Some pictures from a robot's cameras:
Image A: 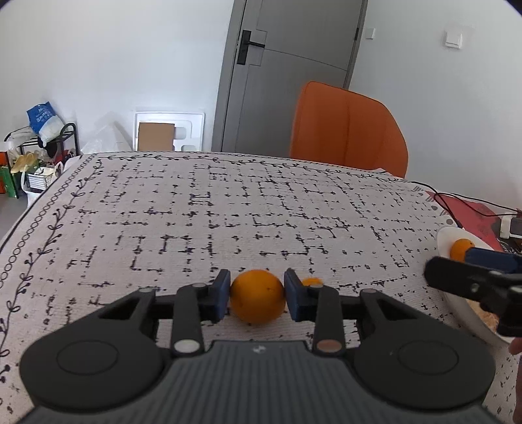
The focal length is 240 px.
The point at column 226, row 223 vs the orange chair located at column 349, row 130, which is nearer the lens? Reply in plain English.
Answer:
From the camera's viewpoint, the closer of the point at column 226, row 223 and the orange chair located at column 349, row 130 is the point at column 226, row 223.
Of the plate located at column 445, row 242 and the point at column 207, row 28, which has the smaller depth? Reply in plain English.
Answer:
Between the plate located at column 445, row 242 and the point at column 207, row 28, the lens is nearest to the plate located at column 445, row 242.
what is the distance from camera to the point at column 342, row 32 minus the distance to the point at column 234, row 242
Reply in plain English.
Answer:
Depth-wise, the point at column 342, row 32 exceeds the point at column 234, row 242 by 100.0 cm.
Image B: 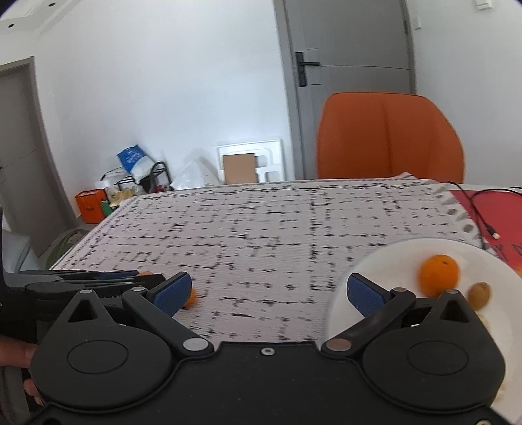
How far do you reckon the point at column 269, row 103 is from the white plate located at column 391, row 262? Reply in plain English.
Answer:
The point at column 269, row 103 and the white plate located at column 391, row 262 are 150.9 cm apart.
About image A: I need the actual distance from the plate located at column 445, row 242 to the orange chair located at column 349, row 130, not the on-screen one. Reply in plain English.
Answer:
The Euclidean distance from the plate located at column 445, row 242 to the orange chair located at column 349, row 130 measures 56.0 cm.
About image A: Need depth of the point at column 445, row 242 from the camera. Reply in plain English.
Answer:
From where the picture was taken, the point at column 445, row 242 is about 24.9 cm away.
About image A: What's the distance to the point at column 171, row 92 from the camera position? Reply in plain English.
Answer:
The point at column 171, row 92 appears at a camera distance of 131.3 cm.
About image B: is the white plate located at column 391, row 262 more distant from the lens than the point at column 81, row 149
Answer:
no
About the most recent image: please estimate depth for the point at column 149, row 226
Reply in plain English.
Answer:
The image puts the point at column 149, row 226 at a depth of 38.7 cm.
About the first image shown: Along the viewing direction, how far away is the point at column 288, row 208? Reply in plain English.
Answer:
The range from the camera to the point at column 288, row 208 is 29.0 cm.
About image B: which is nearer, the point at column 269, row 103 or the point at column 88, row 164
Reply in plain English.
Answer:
Between the point at column 88, row 164 and the point at column 269, row 103, the nearer to the camera turns out to be the point at column 269, row 103.
